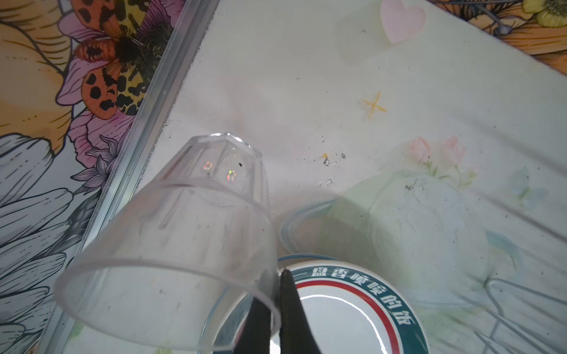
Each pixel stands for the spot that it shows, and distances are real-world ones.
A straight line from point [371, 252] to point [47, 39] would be 34.1 cm long.
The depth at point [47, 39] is 15.0 cm.
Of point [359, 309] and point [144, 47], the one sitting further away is point [144, 47].
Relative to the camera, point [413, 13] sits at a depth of 22.2 cm.
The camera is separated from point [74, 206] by 23.4 cm.
